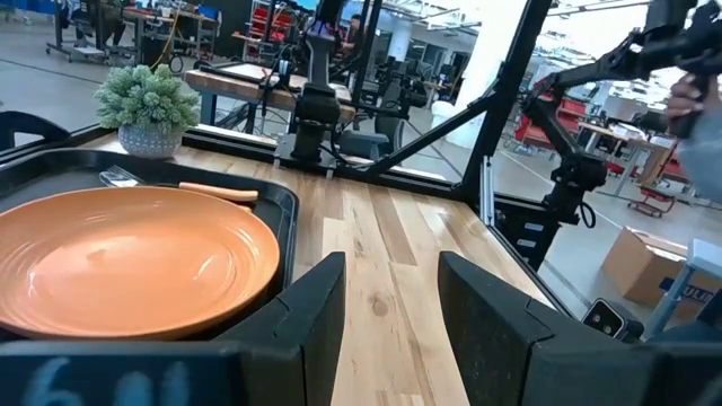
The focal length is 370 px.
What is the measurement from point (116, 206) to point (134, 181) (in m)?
0.12

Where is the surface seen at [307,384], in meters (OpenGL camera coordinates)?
(-0.009, -0.030, -0.061)

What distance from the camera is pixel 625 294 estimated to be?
2608mm

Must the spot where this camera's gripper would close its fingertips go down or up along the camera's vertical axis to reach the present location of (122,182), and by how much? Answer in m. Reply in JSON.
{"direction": "up", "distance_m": 0.053}

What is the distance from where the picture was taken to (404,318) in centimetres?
39.6

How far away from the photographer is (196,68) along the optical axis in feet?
5.81

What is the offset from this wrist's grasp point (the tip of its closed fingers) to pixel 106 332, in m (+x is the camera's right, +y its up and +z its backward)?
(-0.192, -0.070, -0.146)

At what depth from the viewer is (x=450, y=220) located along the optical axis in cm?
70.6

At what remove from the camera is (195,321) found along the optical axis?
0.911ft

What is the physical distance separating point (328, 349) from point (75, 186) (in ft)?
1.81

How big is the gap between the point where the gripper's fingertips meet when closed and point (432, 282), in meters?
0.39

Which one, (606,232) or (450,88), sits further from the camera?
(450,88)

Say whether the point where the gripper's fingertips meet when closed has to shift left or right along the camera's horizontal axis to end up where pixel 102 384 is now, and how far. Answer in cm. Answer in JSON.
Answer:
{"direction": "left", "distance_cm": 3.6}

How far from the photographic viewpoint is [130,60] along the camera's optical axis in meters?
4.83

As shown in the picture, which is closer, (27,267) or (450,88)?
(27,267)

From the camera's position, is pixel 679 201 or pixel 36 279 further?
pixel 679 201

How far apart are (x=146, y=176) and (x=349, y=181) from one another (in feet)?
1.23

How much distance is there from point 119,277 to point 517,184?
3.66 metres

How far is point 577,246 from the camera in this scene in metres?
3.26

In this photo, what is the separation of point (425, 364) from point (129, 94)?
22.76 inches

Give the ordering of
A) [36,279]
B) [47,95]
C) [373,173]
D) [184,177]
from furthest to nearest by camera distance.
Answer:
[47,95]
[373,173]
[184,177]
[36,279]

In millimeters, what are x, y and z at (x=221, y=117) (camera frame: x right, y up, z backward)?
(-838, 521, -2151)

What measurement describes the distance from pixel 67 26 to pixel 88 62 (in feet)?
1.61

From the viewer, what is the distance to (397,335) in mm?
369

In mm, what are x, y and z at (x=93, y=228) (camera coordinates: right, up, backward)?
(-292, -24, -390)

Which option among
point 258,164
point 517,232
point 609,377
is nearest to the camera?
point 609,377

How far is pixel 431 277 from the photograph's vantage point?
0.49 m
